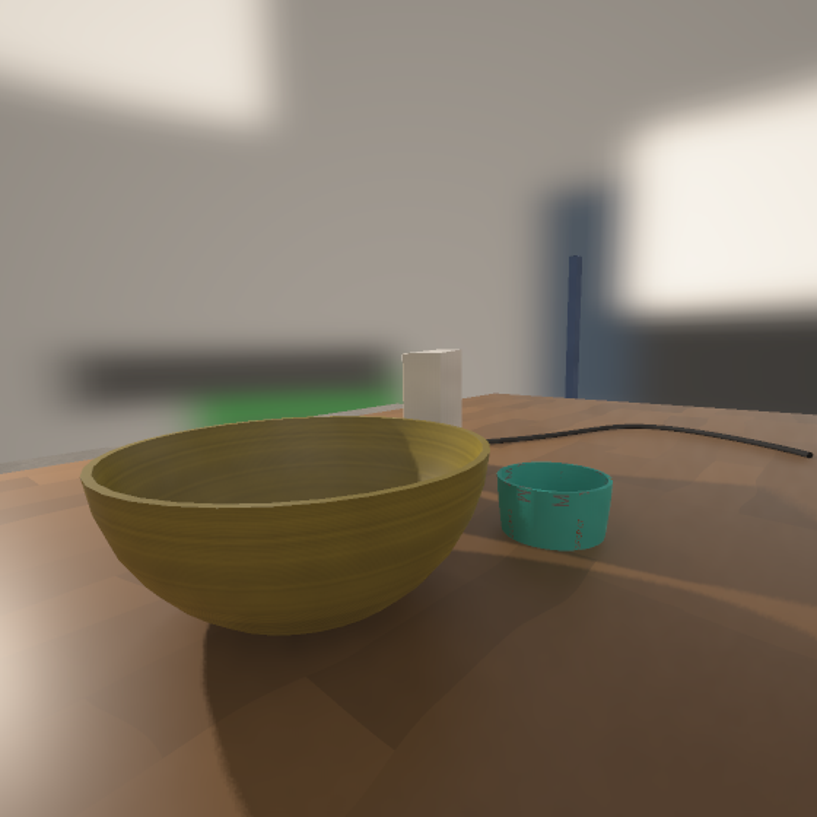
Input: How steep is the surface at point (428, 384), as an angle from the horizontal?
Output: around 90°
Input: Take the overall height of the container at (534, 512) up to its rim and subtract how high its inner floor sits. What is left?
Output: around 2.5 centimetres
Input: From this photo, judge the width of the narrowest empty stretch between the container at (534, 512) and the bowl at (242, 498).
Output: around 3.5 centimetres
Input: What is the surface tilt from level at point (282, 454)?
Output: around 71°
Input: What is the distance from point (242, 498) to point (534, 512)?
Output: around 14.9 centimetres
